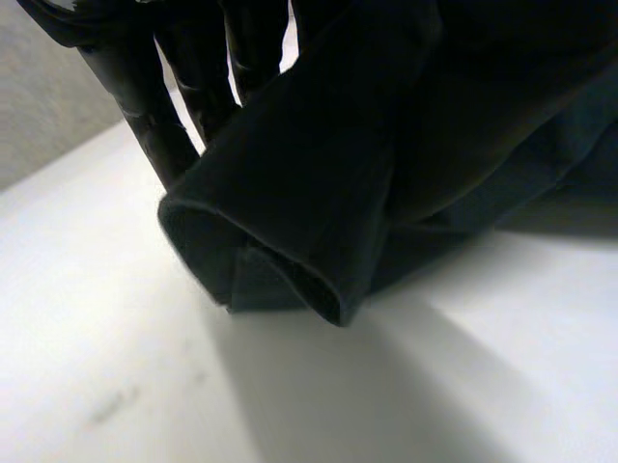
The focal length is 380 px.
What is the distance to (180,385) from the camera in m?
0.18

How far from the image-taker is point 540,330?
0.15 metres

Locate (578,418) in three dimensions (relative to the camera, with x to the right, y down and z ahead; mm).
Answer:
(92, 63, 129)

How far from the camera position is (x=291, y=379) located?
16.8cm

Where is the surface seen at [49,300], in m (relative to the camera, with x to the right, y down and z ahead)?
(-0.196, 0.050, 0.282)

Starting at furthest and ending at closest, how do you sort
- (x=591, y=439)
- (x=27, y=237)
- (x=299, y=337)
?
1. (x=27, y=237)
2. (x=299, y=337)
3. (x=591, y=439)

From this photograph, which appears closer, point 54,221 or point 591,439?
point 591,439

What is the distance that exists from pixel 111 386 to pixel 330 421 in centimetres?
12.3

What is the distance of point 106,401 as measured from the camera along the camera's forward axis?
0.630 ft

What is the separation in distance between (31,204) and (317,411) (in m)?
0.49

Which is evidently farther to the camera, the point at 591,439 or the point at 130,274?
the point at 130,274

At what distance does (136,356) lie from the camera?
0.683ft

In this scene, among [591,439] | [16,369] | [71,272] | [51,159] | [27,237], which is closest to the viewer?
[591,439]

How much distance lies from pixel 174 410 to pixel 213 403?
2.1 centimetres

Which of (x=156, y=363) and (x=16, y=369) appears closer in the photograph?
(x=156, y=363)

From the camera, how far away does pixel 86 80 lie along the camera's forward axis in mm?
594

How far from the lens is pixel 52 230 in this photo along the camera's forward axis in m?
0.38

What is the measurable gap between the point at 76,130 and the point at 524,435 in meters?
0.71

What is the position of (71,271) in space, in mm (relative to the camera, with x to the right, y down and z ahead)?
(-192, 30, 303)

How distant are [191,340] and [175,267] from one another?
0.07 metres

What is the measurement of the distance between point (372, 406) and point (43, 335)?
0.747 ft

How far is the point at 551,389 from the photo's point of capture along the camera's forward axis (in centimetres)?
13.7

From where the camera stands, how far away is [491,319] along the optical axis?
6.38 inches
